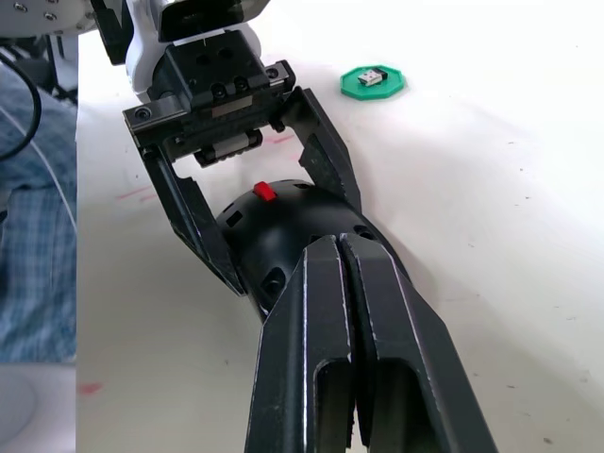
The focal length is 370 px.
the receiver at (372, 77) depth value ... 26.7 centimeters
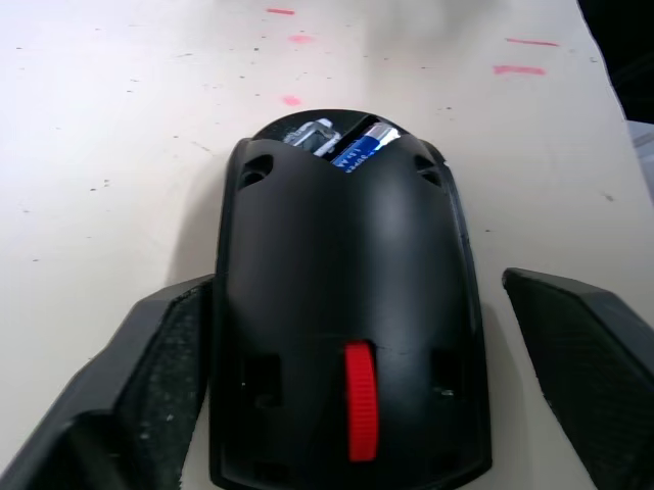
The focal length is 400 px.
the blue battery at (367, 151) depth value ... 10.7 centimeters
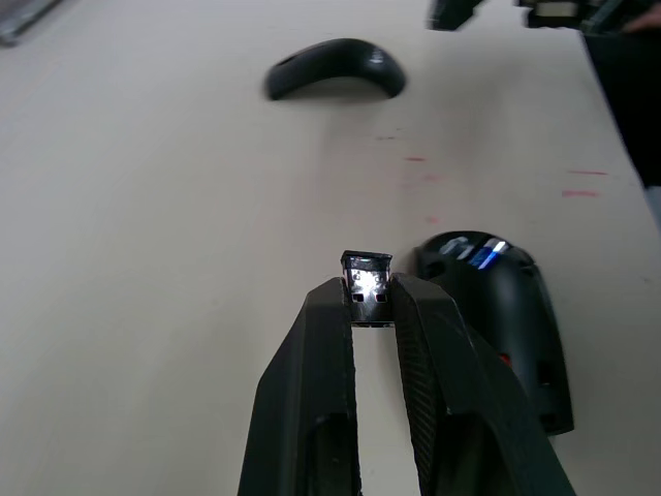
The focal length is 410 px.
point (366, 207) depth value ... 24.9 centimeters
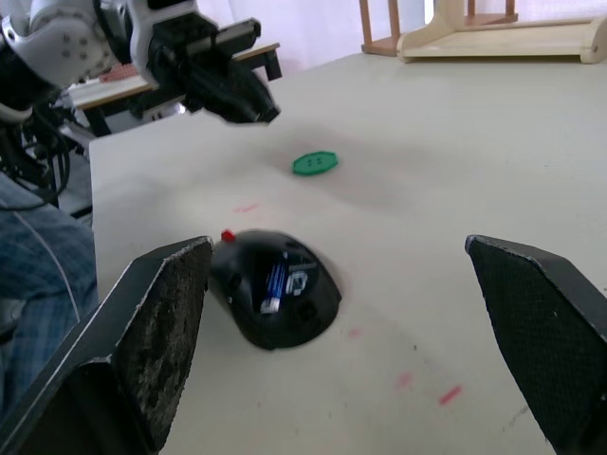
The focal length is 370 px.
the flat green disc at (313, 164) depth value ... 37.1 centimeters
